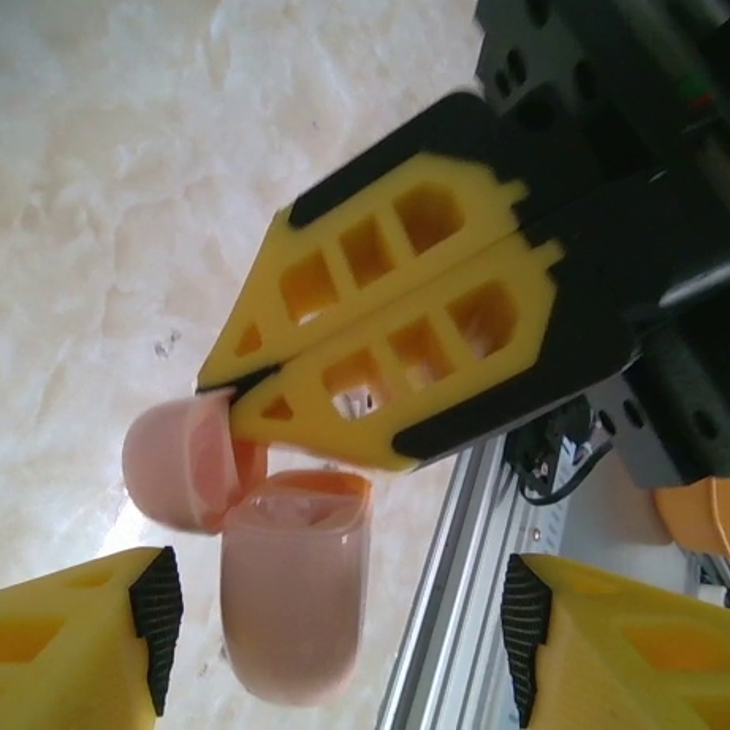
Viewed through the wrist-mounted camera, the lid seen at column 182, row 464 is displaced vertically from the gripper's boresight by 1.7 centimeters up.
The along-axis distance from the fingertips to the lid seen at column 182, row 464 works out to 0.6 centimeters.
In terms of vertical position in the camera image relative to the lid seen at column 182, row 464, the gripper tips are further down.
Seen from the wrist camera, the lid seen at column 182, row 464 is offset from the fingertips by 2.4 centimeters left.
